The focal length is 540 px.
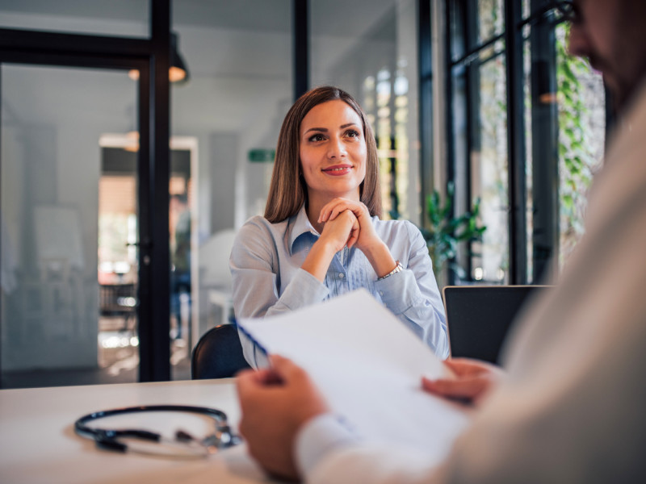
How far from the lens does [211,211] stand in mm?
4301

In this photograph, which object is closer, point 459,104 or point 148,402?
point 148,402

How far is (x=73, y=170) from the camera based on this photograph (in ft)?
13.0

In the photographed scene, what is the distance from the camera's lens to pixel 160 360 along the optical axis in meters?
4.00

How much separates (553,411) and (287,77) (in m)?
4.44

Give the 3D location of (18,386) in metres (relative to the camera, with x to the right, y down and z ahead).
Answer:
(-2.12, 1.01, 3.74)

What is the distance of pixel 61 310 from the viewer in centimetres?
393

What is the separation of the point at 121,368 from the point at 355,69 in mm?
3120

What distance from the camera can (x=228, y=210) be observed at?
14.3ft

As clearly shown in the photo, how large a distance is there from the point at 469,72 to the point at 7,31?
3.55m

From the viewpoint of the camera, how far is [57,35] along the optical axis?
3.85 m

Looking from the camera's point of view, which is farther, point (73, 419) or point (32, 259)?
point (32, 259)

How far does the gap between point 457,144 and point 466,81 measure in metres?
0.54

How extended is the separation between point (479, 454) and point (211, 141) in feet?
13.7

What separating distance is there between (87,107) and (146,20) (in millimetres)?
812

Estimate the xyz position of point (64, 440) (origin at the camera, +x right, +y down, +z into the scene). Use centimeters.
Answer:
(-39, 30, 81)

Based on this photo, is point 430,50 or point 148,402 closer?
point 148,402

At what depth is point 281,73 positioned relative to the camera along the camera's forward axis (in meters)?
4.49

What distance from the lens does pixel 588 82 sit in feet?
10.5

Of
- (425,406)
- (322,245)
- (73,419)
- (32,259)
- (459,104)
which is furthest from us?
(459,104)

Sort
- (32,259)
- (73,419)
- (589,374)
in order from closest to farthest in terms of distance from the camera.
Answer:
(589,374)
(73,419)
(32,259)

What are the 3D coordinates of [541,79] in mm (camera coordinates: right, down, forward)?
(1441, -1073, 3545)

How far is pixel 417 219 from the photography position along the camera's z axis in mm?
4867
